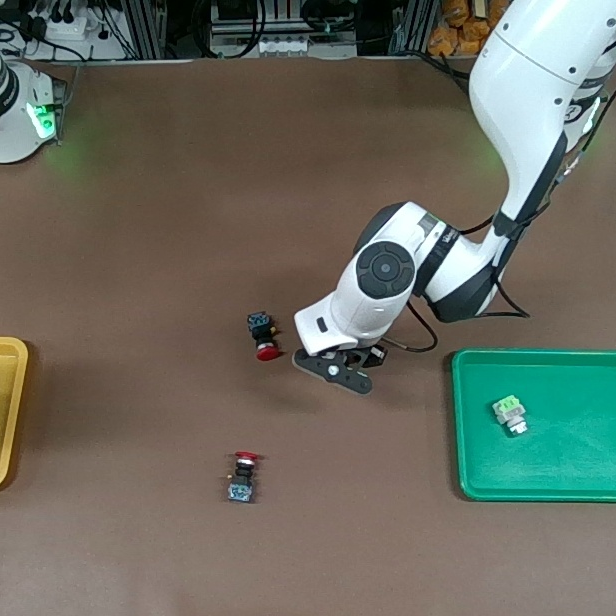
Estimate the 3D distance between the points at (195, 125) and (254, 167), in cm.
15.7
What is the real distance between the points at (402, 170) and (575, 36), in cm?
63.0
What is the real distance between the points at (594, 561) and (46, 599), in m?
0.846
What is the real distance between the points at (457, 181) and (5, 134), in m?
0.861
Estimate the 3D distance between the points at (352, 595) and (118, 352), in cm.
56.0
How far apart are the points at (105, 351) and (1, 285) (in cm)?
24.3
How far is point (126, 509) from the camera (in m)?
1.047
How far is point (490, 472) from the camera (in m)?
1.051
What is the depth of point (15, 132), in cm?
123.0
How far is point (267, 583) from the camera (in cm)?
100.2
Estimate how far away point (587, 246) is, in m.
1.194
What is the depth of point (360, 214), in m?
1.230
